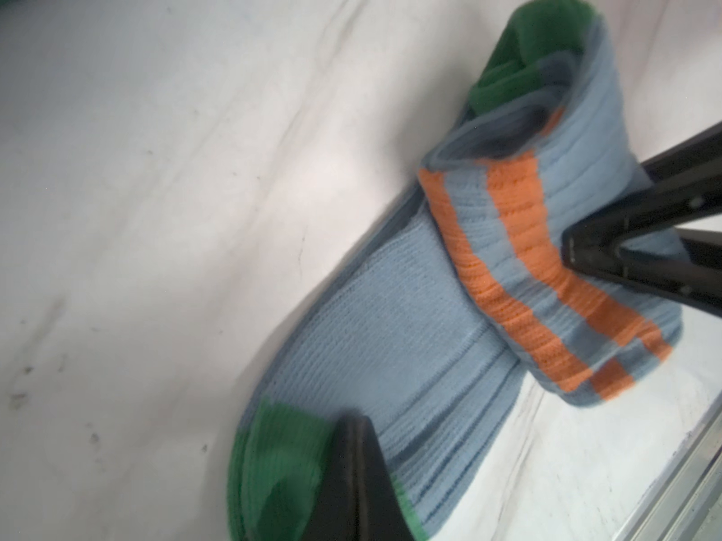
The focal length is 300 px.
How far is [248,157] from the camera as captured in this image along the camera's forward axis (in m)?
0.08

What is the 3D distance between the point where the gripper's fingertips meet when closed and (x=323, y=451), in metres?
0.01

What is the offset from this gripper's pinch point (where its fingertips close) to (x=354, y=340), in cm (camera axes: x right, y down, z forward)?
(0.0, -2.8, 0.2)

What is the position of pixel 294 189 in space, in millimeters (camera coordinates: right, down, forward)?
(-20, -22, 89)

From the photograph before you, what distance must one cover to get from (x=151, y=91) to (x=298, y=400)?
87 millimetres

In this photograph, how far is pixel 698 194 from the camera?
3.11 inches

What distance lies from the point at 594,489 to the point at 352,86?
21.8 centimetres

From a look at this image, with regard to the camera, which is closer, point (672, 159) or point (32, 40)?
point (32, 40)

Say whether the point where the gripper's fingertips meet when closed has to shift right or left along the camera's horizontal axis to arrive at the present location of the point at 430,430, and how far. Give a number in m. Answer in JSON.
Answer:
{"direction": "right", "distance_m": 0.027}

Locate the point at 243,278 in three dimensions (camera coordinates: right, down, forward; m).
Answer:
(-0.034, 0.002, 0.086)

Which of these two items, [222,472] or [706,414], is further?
[706,414]

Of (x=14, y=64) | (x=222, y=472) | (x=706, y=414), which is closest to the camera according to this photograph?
(x=14, y=64)

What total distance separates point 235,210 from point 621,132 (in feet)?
0.36

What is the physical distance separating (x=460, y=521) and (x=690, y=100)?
234mm

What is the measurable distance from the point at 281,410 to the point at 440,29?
0.13 m

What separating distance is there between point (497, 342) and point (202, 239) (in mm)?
109

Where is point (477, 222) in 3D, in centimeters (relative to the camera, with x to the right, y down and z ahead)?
(3.4, -1.4, 9.0)

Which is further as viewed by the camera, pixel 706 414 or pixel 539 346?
pixel 706 414

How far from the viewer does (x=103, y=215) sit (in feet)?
0.24

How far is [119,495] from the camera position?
80 millimetres

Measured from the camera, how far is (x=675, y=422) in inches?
7.63

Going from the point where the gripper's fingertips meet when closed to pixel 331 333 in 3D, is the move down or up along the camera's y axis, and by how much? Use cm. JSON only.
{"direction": "up", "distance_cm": 3.0}

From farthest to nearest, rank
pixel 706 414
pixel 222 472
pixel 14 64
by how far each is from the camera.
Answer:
pixel 706 414, pixel 222 472, pixel 14 64

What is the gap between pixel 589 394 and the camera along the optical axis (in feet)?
0.33

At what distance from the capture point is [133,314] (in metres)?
0.08

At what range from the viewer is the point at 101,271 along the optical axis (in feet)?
0.24

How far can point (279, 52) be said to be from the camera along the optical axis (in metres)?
0.08
